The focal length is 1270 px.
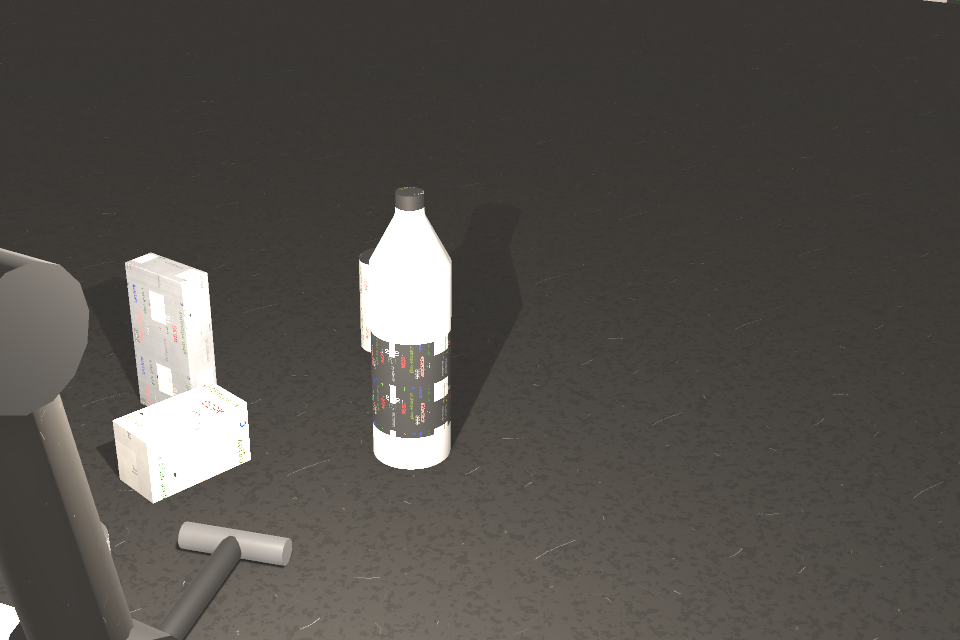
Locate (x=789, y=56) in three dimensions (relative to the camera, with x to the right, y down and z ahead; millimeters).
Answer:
(772, -657, 3180)

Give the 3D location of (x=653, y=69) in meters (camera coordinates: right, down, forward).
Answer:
(0.414, -0.598, 3.042)

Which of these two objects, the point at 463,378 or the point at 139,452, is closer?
the point at 139,452

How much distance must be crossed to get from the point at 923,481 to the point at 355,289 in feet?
2.748

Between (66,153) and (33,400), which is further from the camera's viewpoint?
(66,153)

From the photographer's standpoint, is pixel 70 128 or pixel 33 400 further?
pixel 70 128

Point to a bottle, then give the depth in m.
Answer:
(410, 339), 1.350 m

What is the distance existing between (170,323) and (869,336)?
932mm

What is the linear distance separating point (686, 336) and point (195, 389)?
67.7 cm

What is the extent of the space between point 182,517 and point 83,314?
609mm

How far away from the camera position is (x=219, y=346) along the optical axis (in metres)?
1.685

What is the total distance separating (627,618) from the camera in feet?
3.906

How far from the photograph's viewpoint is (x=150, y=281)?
1447mm

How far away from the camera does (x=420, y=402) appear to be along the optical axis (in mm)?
1384

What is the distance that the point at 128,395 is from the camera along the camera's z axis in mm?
1562

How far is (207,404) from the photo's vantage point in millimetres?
1392

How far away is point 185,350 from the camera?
145.1 centimetres

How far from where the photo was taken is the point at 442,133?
255.4 cm
